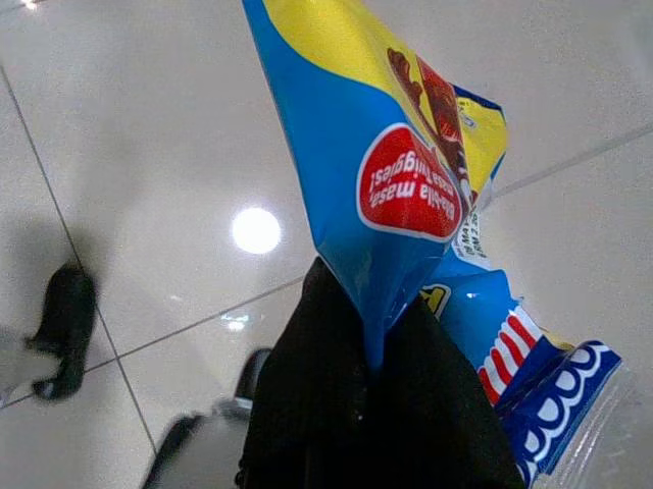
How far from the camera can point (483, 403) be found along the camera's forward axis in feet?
0.199

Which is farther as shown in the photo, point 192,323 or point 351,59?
point 192,323

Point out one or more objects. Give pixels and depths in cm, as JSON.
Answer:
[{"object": "blue snack wrapper", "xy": [388, 183], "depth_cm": 7.0}]

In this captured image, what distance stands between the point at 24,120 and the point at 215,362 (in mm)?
471

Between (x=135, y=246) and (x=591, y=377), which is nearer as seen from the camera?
(x=591, y=377)

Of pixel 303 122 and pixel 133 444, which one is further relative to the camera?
pixel 133 444

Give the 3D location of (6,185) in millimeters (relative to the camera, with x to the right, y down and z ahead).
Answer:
(-479, -82, 615)

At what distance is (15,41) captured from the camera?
64.7 cm

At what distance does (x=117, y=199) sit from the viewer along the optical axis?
0.632 m

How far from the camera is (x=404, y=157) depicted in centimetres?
7.1

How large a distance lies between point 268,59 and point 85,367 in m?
0.657

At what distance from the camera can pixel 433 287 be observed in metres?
0.112

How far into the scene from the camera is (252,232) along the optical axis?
64.6cm

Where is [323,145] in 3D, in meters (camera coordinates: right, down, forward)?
(-0.001, -0.018, 0.077)

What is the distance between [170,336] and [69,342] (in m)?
0.131

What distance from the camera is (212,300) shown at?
2.061 ft

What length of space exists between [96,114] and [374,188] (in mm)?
711

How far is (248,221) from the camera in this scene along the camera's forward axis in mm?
648
